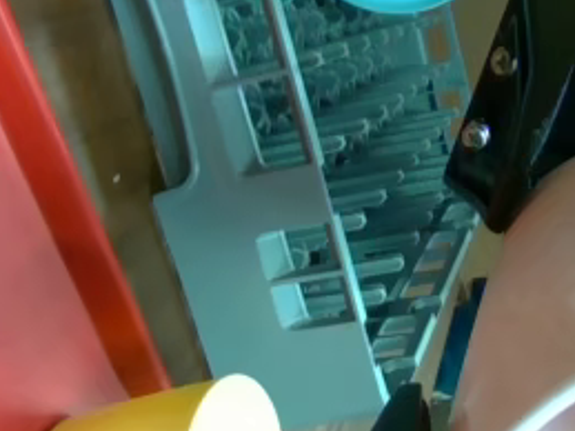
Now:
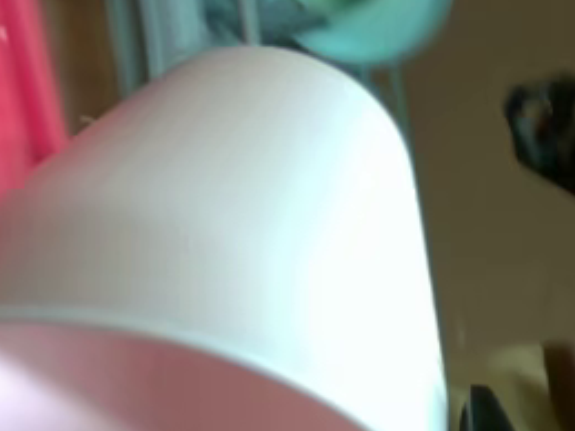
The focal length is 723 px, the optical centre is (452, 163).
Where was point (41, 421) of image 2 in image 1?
out of view
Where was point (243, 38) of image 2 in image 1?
[282, 64]
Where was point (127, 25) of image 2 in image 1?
[145, 50]
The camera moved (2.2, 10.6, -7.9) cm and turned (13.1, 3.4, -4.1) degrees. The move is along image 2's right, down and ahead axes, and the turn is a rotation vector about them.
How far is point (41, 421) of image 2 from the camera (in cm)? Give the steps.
Same point in image 1: out of view, so can't triangulate
Depth by eye ≈ 10.5 cm
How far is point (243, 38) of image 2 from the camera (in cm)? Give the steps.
Same point in image 1: (282, 64)
Lens distortion: small
Corrected for the turn = (282, 64) rotated by (-13.1, -3.4, 4.1) degrees = (239, 216)
Shift in y = 216 - 38 = 178 px
Pixels from centre = 216 - 163 = 53 px
Depth = (focal length * move down - pixels from centre * move ahead) / shift = (723 * 10.6 - 53 * (-7.9)) / 178 = (7663.8 - (-418.7)) / 178 = 8082.5 / 178 = 45.4 cm
